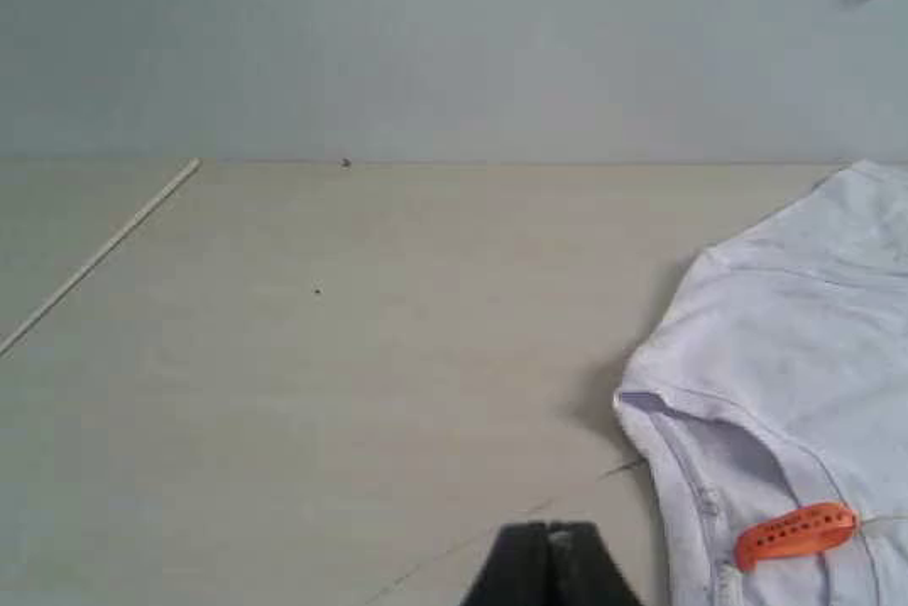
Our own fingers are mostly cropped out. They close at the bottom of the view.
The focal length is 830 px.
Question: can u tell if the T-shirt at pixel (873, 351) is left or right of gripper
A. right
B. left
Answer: A.

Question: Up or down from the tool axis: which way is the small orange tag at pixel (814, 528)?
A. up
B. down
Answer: B.

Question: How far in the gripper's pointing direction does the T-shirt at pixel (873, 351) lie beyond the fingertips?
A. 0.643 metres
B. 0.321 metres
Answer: B.

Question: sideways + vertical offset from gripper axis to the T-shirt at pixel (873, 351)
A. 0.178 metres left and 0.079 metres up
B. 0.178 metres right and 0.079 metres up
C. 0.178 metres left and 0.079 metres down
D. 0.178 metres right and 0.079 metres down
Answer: D.

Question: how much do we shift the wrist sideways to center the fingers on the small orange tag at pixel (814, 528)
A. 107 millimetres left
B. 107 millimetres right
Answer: B.

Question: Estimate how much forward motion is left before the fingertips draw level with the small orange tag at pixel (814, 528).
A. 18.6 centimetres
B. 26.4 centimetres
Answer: A.

